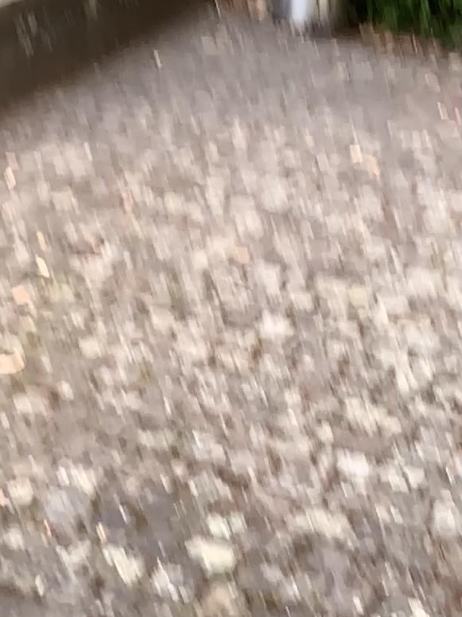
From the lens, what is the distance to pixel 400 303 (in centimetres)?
330

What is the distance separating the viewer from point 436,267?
3516 millimetres

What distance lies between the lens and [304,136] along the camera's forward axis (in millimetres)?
4437

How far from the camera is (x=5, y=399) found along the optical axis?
2.76 m

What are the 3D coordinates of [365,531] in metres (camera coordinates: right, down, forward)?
(0.25, 0.41, 2.41)

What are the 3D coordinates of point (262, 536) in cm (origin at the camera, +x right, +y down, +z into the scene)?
(6, 42, 238)

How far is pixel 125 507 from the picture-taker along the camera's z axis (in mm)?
2434

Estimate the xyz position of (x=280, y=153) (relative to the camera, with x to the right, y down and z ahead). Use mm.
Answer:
(168, -519, 4263)

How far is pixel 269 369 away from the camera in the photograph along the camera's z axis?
295 cm

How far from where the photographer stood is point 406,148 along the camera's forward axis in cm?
439

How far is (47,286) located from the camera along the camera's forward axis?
129 inches

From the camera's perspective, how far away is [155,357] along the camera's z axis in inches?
117
